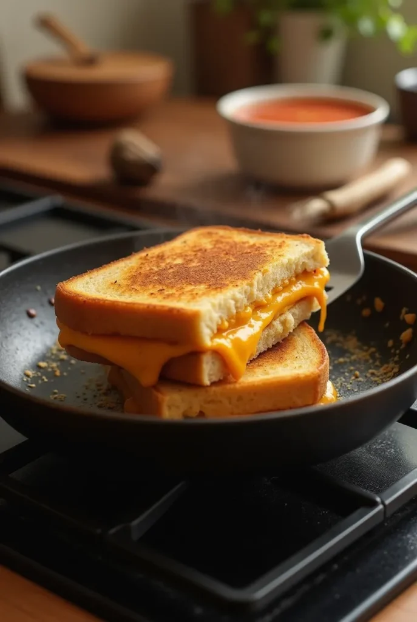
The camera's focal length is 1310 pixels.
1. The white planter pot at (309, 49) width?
about 78 mm
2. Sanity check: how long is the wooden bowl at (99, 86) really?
about 131 mm
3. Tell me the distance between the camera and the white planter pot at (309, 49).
about 1293 mm
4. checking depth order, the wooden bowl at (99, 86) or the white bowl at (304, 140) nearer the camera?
the white bowl
